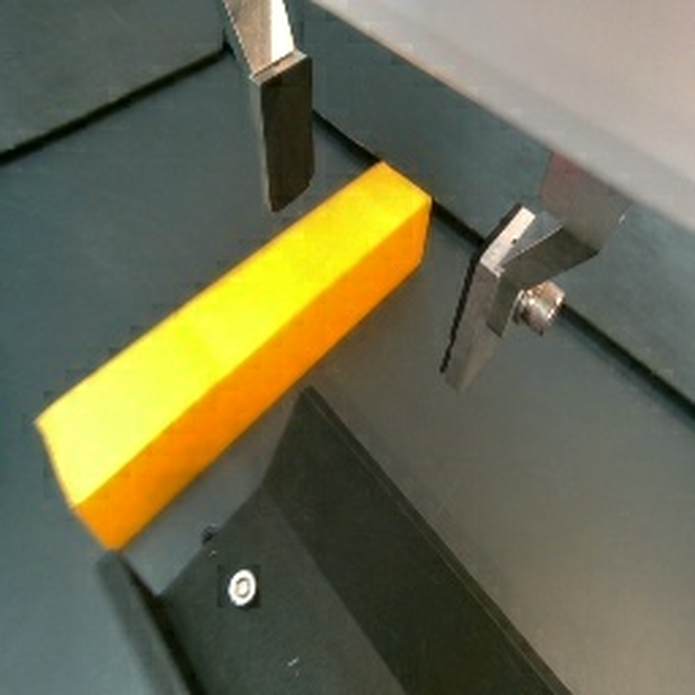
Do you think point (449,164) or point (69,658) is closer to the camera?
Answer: point (69,658)
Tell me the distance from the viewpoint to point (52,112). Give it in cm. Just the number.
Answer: 30.9
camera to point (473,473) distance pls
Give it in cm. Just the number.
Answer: 19.8
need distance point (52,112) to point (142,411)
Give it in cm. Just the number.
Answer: 24.7
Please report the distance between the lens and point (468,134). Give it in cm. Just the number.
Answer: 27.4
